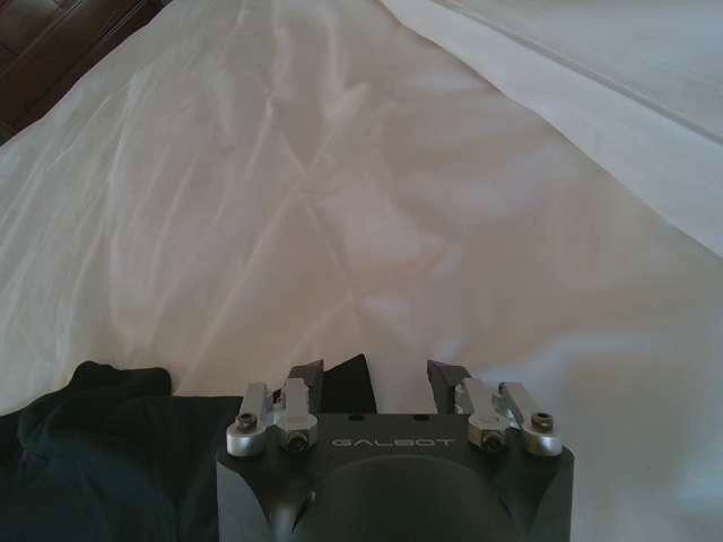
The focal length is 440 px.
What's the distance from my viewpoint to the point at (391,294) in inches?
10.3
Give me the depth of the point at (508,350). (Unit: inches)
8.2
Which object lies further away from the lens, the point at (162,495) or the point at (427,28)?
point at (427,28)
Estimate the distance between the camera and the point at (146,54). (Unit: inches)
35.9
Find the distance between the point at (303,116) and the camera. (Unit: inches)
16.8
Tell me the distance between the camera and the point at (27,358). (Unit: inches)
18.8
